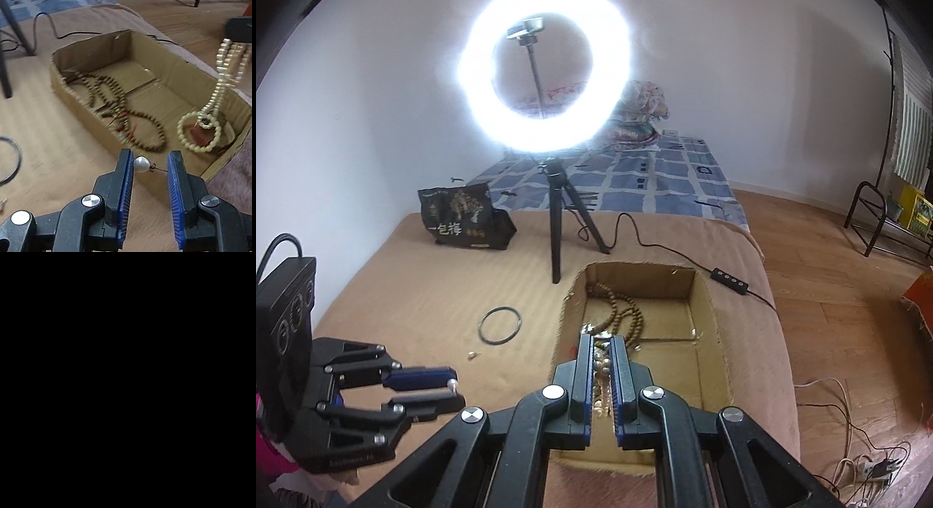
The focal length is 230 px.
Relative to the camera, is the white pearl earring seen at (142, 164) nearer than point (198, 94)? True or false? True
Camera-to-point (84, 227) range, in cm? 7.1
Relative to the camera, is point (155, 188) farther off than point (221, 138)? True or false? False
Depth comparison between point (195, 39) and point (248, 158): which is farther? point (195, 39)
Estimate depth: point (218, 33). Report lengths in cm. 132.1
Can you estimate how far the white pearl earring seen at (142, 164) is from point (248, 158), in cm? 24.8
